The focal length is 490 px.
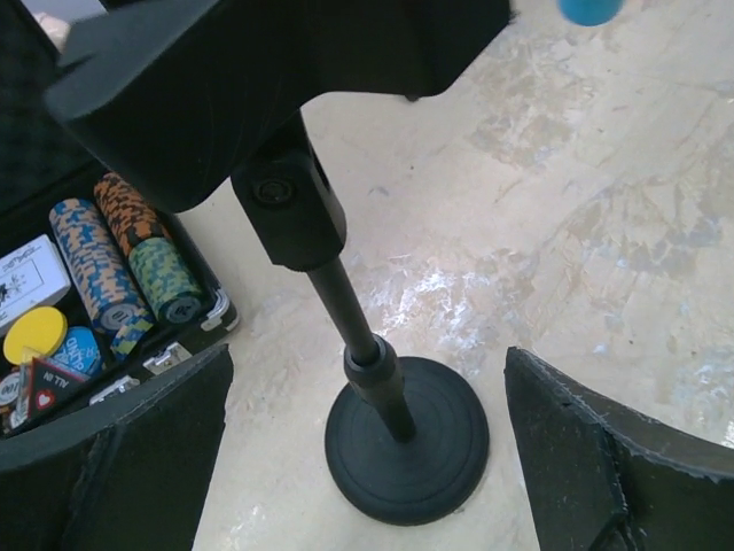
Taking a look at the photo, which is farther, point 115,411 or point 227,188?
point 227,188

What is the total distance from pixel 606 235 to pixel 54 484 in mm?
398

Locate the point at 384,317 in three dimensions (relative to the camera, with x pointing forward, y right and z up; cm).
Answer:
(38.3, 1.4, -3.3)

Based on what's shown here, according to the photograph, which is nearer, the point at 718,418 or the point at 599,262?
the point at 718,418

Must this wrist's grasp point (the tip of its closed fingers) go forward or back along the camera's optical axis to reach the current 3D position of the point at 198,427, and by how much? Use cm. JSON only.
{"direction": "back", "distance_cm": 2.5}

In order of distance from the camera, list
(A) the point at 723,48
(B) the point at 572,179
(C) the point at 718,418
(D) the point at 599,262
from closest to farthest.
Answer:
(C) the point at 718,418, (D) the point at 599,262, (B) the point at 572,179, (A) the point at 723,48

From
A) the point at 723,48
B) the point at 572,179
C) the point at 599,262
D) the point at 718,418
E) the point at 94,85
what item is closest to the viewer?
the point at 94,85

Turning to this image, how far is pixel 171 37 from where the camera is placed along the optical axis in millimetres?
81

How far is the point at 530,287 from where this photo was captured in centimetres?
37.4

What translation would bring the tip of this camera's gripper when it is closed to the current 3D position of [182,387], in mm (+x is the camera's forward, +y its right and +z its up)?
(-34, -42, 0)

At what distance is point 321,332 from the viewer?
1.269 ft

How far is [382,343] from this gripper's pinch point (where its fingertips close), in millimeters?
63

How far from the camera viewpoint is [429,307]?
1.250ft

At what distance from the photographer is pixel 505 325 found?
36.2 centimetres

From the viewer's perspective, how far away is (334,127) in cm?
50.8

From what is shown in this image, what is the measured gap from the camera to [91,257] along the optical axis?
0.41 m

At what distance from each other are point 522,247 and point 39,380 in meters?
0.39

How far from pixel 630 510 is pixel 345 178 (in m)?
0.42

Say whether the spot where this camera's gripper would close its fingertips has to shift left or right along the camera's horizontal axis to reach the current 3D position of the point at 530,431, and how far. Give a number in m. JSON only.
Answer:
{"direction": "right", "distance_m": 0.041}

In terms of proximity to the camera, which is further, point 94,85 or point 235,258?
point 235,258

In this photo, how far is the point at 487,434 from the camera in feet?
1.03

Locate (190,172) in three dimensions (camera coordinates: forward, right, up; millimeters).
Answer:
(92, -32, 19)

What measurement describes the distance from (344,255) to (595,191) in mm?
221

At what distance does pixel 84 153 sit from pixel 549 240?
1.404ft

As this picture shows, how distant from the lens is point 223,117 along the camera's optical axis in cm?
9.2

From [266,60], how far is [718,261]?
1.278 feet

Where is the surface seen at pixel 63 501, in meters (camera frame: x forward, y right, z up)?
(0.074, -0.044, -0.033)
